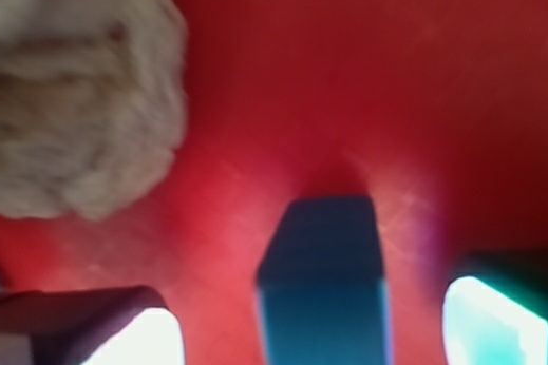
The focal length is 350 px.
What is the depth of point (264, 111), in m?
0.065
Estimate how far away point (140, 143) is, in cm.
5.7
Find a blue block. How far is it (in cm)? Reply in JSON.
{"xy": [323, 293], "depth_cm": 3.8}
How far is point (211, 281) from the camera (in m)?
0.076
